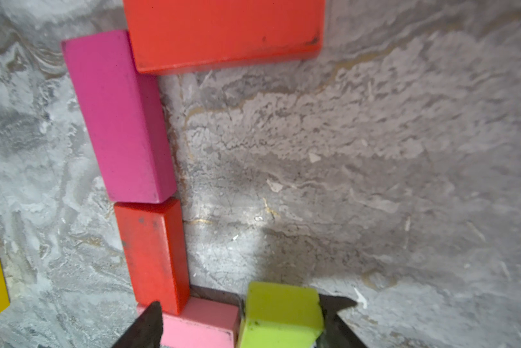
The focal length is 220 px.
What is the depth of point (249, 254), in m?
0.11
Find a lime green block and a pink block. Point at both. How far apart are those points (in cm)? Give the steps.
Lime green block: pixel (282, 325), depth ~ 8.2 cm
Pink block: pixel (117, 94), depth ~ 7.8 cm
Offset in the image plane ~ 10.0 cm
Depth offset = 8.2 - 7.8 = 0.4 cm
Total distance = sqrt(offset in the image plane**2 + depth offset**2) = sqrt(10.0**2 + 0.4**2) = 10.0 cm
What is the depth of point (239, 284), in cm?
12.1
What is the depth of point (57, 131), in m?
0.11
